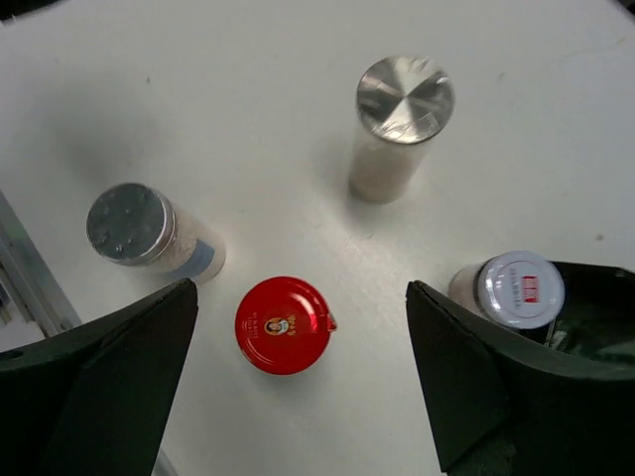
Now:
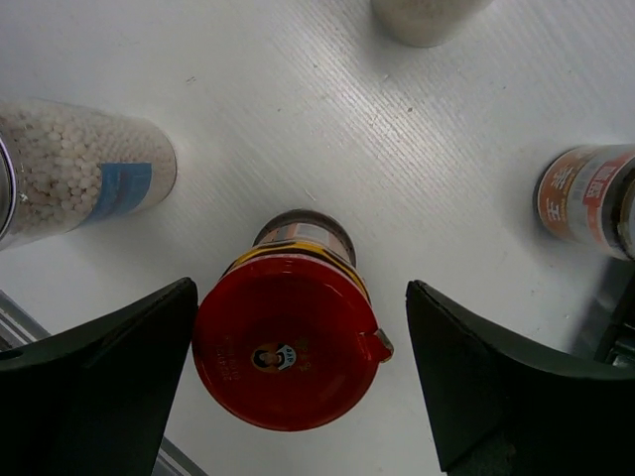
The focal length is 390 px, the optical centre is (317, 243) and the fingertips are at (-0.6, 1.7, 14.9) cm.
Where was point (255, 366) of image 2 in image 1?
[266, 331]
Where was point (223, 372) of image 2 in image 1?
[249, 333]
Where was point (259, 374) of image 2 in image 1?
[268, 335]
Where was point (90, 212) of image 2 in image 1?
[185, 262]
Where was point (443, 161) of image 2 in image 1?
[390, 268]
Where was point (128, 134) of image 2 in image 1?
[208, 232]
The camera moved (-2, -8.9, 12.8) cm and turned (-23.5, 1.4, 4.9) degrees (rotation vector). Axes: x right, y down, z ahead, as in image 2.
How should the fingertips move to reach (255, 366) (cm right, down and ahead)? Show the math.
Same point in image 1: (266, 331)
Lens distortion: small
Without the rotation = (266, 331) rotated by (23.5, -1.4, -4.9) degrees = (257, 173)
Shift in y = 173 - 366 = -193 px
Pixels from centre = 173 - 243 = -70 px
Depth = (focal length * move down - pixels from centre * move ahead) / shift = (390 * (-8.9) - (-70) * 12.8) / (-193) = (-3471 - (-896)) / (-193) = -2575 / (-193) = 13.3 cm
Right of the camera = (x - centre x) * depth / focal length = (255 - 317) * 13.3 / 390 = -2.1 cm
Down from the camera = (y - centre y) * depth / focal length = (366 - 243) * 13.3 / 390 = 4.2 cm
From the fingertips = (right, down, depth) - fingertips = (-2.1, 4.2, 13.3) - (-0.6, 1.7, 14.9) = (-1.5, 2.5, -1.6) cm
Between the fingers? maybe
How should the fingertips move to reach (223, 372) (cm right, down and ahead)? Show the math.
Same point in image 1: (249, 333)
Lens distortion: small
Without the rotation = (249, 333) rotated by (23.5, -1.4, -4.9) degrees = (241, 177)
Shift in y = 177 - 372 = -195 px
Pixels from centre = 177 - 243 = -66 px
Depth = (focal length * move down - pixels from centre * move ahead) / shift = (390 * (-8.9) - (-66) * 12.8) / (-195) = (-3471 - (-844.8)) / (-195) = -2626.2 / (-195) = 13.5 cm
Right of the camera = (x - centre x) * depth / focal length = (223 - 317) * 13.5 / 390 = -3.3 cm
Down from the camera = (y - centre y) * depth / focal length = (372 - 243) * 13.5 / 390 = 4.5 cm
From the fingertips = (right, down, depth) - fingertips = (-3.3, 4.5, 13.5) - (-0.6, 1.7, 14.9) = (-2.7, 2.8, -1.4) cm
Between the fingers? maybe
